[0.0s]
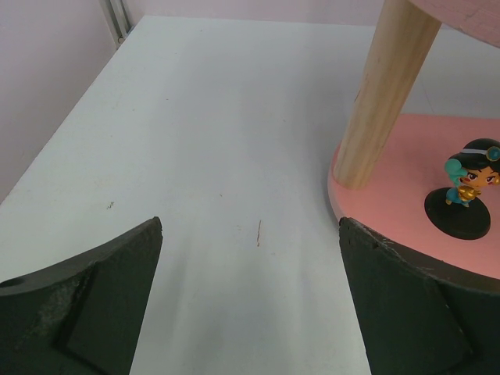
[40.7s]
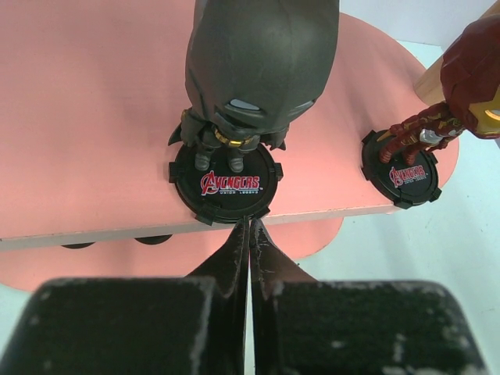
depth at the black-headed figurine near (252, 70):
8.3 cm
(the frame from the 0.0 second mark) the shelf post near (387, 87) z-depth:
17.4 cm
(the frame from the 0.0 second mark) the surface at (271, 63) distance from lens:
41.9 cm
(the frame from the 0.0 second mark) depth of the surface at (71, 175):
30.1 cm
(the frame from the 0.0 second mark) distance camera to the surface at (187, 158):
31.3 cm
